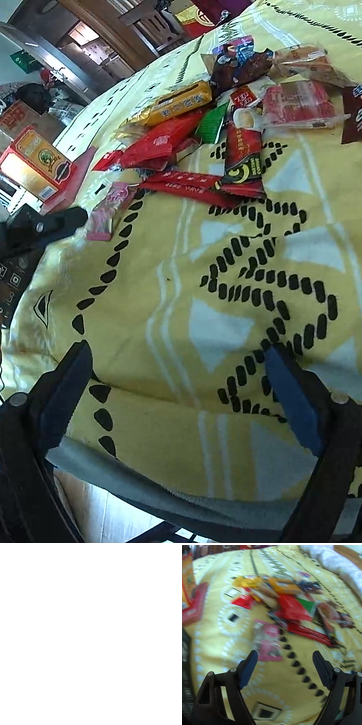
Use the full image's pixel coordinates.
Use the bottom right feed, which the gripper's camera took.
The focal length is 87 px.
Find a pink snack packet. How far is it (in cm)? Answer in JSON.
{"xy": [269, 641], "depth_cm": 16.2}
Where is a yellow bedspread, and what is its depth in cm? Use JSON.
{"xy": [214, 639], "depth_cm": 12.6}
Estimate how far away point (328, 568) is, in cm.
52.9
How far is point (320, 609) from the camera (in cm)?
24.5
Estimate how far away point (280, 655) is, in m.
0.153
